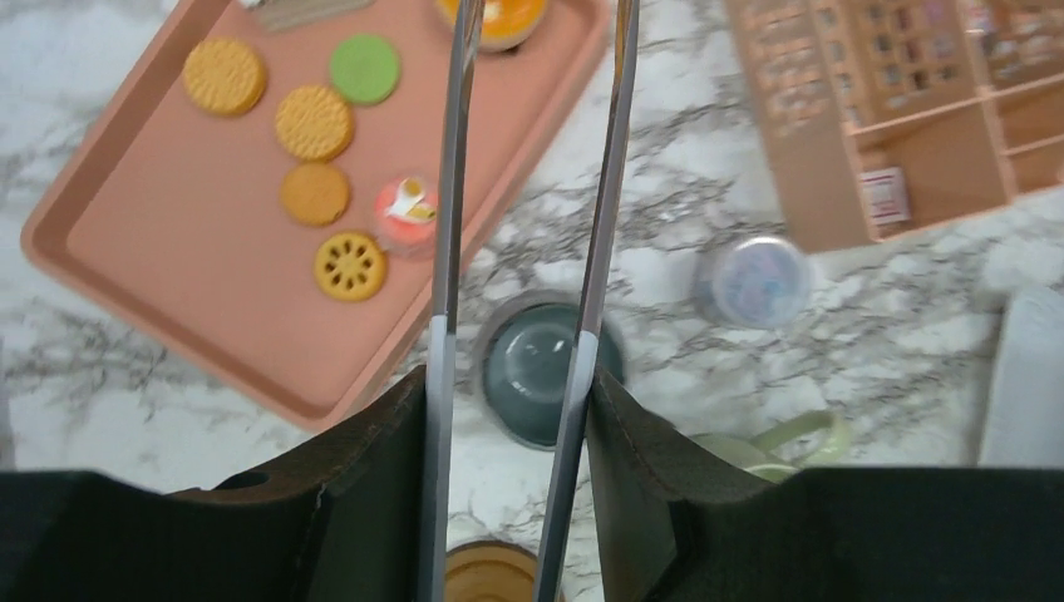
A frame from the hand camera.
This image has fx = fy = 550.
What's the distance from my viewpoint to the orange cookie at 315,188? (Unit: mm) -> 343 millimeters
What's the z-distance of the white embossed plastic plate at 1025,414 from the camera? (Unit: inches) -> 15 inches
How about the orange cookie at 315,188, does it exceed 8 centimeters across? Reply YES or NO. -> NO
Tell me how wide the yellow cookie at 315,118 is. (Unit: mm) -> 48 millimeters
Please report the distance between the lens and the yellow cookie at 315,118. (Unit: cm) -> 34 centimeters
